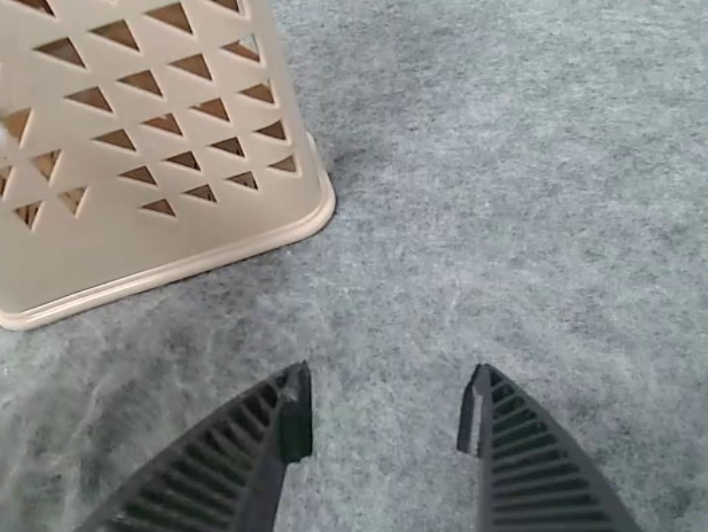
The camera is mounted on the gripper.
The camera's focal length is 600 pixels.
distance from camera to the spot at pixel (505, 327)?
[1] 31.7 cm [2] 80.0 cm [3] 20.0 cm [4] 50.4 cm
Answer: [3]
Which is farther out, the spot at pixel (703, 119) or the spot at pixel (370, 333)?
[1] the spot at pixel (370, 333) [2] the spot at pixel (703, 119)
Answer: [2]
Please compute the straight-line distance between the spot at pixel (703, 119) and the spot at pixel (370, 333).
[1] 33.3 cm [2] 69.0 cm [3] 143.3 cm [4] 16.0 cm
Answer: [4]
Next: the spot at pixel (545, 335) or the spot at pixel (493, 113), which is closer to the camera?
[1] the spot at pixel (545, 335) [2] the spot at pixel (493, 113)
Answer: [1]
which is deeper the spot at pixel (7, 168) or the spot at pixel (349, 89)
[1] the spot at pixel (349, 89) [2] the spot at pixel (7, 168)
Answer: [1]
